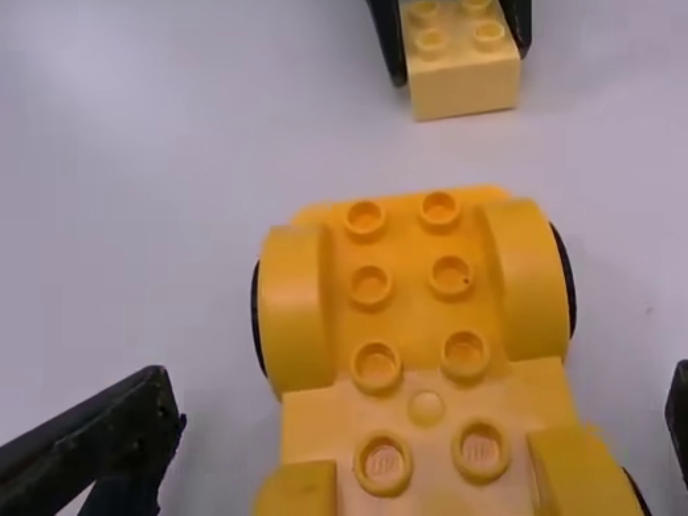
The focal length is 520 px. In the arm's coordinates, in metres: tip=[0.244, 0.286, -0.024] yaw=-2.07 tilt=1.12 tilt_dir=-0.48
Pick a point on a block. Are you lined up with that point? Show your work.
Block: at (463, 85)
Going straight down, the gripper lands at: (422, 394)
Gap right in the picture ≈ 0.013 m
Gap up in the picture ≈ 0.088 m
Picture right, in the arm's axes = (cos(yaw), sin(yaw)) = (cos(-2.07), sin(-2.07)) = (-0.479, -0.878)
Picture up, in the arm's axes = (-sin(yaw), cos(yaw)) = (0.878, -0.479)
Move = gap right × picture right + gap up × picture up = 0.013 × (-0.479, -0.878) + 0.088 × (0.878, -0.479) = (0.071, -0.054) m
New position = tip + move = (0.244, 0.286) + (0.071, -0.054) = (0.315, 0.232) m
Distance to move = √(0.071² + (-0.054)²) = 0.089 m
Lined up (within 0.02 m)? 0.089 ≥ 0.02, so no
